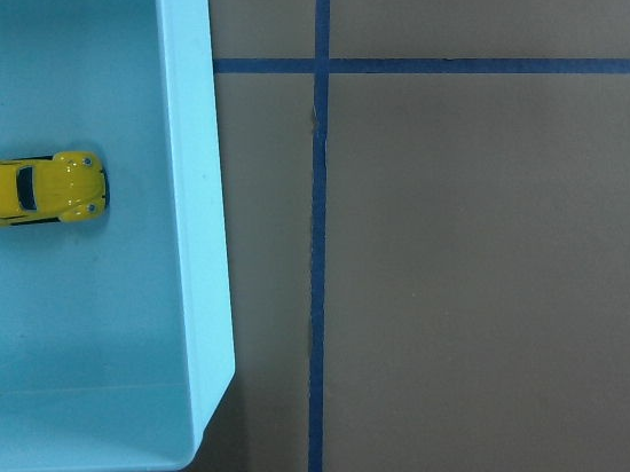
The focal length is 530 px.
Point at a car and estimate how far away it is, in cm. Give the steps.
Position in the image: (60, 188)
Endpoints: (50, 156), (54, 221)
Size in pixels = √((54 − 50)² + (221 − 156)²) = 65 px
Physical size ≈ 4.5 cm
Depth = focal length × physical size ÷ size in pixels = 530 × 4.5 ÷ 65 = 36.7 cm
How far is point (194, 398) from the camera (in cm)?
29.4
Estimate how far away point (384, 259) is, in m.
0.378
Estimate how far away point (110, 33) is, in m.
0.379
